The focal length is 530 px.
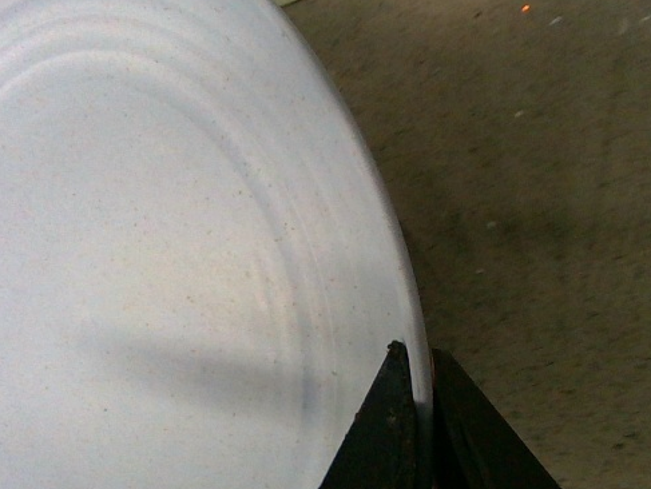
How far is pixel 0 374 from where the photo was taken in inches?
6.90

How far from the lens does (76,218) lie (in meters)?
0.15

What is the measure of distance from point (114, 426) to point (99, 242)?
0.05 meters

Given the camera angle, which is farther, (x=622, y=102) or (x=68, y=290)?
(x=622, y=102)

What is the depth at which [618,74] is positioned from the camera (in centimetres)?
25.4

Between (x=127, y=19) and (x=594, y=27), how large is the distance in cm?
23.7

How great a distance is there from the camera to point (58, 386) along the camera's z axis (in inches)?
6.50

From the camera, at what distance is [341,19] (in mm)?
338

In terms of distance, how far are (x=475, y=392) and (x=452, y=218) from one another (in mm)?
193

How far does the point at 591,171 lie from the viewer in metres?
0.24

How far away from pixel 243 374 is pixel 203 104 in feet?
0.21

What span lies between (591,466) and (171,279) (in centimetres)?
18.7

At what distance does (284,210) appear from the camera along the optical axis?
0.393 feet

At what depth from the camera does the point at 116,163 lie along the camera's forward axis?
144mm

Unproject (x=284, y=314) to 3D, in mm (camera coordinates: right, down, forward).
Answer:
(-9, 16, 122)

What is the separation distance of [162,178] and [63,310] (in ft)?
0.18

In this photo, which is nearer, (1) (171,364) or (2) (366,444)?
(2) (366,444)

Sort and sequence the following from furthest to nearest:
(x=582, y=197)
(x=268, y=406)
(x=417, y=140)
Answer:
1. (x=417, y=140)
2. (x=582, y=197)
3. (x=268, y=406)

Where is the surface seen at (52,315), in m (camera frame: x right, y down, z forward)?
(-0.081, 0.021, 0.163)

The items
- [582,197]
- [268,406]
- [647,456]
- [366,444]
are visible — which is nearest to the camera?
[366,444]

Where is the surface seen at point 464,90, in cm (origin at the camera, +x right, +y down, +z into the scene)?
(7.6, -8.5, 28.8)

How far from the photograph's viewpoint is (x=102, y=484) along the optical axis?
0.16 m

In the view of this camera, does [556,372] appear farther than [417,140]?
No
